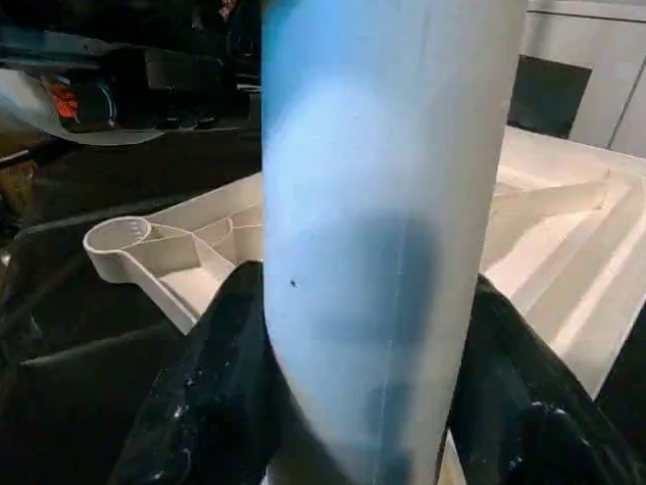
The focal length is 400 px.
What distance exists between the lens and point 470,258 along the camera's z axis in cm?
6.7

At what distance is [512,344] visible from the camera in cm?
7.1

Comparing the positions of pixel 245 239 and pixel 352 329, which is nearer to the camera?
pixel 352 329

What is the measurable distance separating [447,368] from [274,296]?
0.034 metres

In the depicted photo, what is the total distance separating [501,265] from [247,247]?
219mm

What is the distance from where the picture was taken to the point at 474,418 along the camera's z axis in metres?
0.077

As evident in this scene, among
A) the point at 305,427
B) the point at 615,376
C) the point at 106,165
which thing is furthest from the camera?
the point at 106,165

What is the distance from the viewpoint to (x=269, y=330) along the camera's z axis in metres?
0.076

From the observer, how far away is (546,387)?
0.207 ft

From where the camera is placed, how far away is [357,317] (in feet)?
0.212

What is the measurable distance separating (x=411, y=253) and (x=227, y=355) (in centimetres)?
3.5

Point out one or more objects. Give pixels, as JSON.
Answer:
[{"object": "empty corner socket", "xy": [118, 237]}]

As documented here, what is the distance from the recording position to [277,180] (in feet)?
0.215

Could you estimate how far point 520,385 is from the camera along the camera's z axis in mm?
65

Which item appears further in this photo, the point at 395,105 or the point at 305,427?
the point at 305,427

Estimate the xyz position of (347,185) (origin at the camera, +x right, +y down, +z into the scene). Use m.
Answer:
(0.003, -0.008, 0.058)

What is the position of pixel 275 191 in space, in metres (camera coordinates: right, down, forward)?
(-0.008, -0.008, 0.066)
